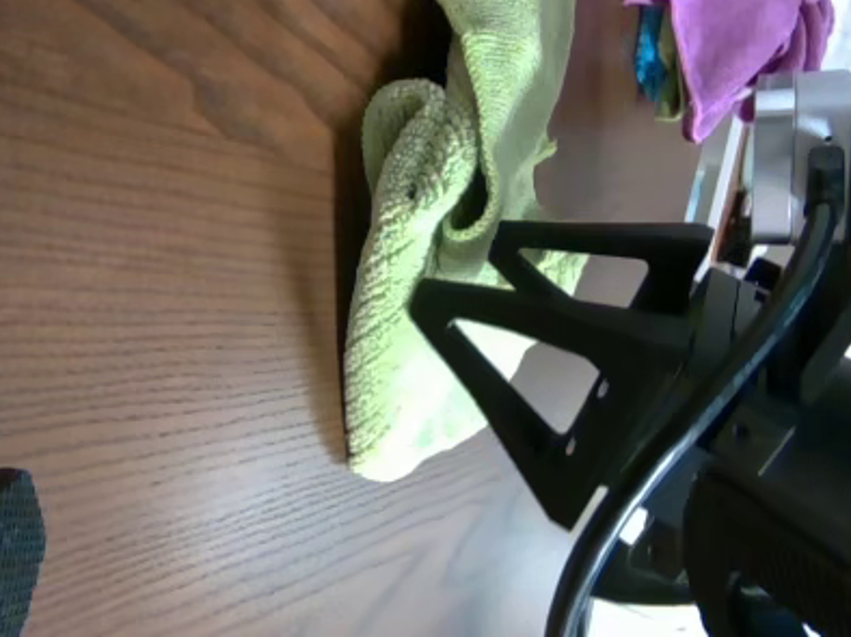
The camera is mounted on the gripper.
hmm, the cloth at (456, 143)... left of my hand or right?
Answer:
Right
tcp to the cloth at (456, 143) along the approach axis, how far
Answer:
Approximately 152 millimeters
